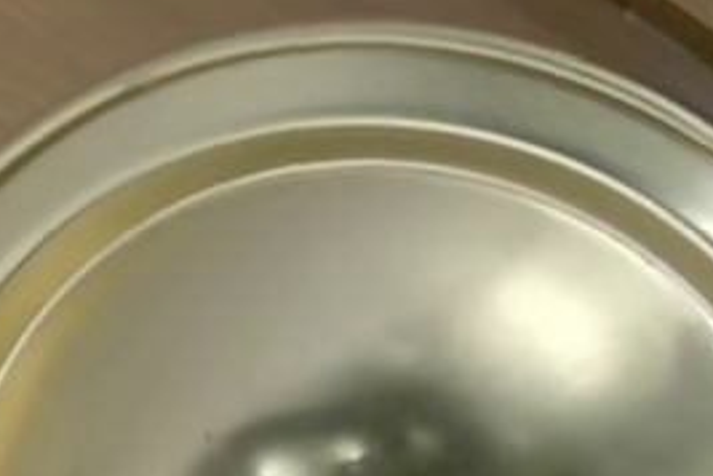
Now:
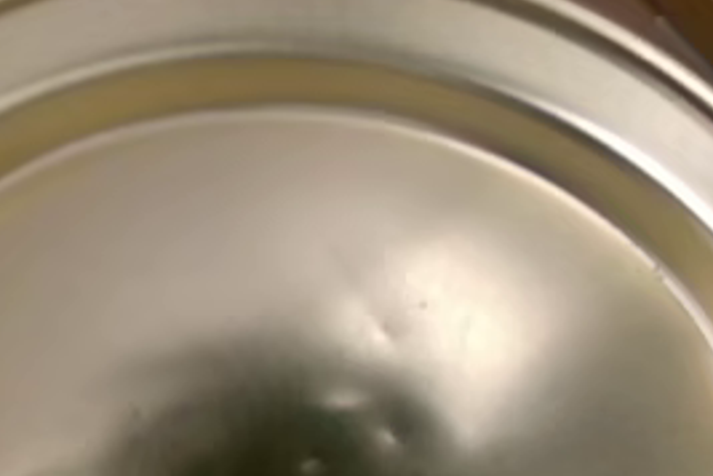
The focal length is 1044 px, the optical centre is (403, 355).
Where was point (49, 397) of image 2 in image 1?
[91, 440]
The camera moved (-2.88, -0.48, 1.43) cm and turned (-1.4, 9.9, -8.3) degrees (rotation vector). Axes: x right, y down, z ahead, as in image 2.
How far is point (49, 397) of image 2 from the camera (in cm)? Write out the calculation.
Match in image 1: (91, 440)
Lens distortion: small
Without the rotation = (91, 440) rotated by (1.4, -9.9, 8.3) degrees = (-125, 357)
Shift in x = -125 - 49 = -174 px
Pixels from centre = -125 - 403 = -528 px
Depth = (focal length · move right - pixels from centre · move ahead) / shift = (1044 · (-2.88) - (-528) · 1.43) / (-174) = (-3006.72 - (-755.04)) / (-174) = -2251.68 / (-174) = 12.9 cm
